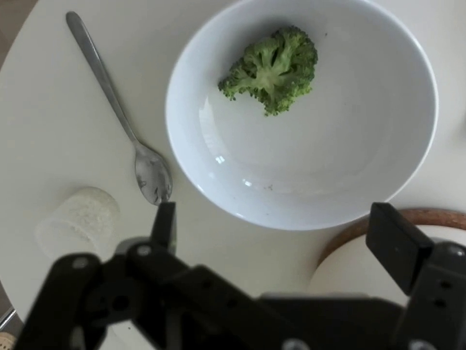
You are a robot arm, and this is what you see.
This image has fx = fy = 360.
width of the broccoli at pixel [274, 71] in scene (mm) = 54
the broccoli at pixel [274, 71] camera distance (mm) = 247
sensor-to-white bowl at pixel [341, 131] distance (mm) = 288
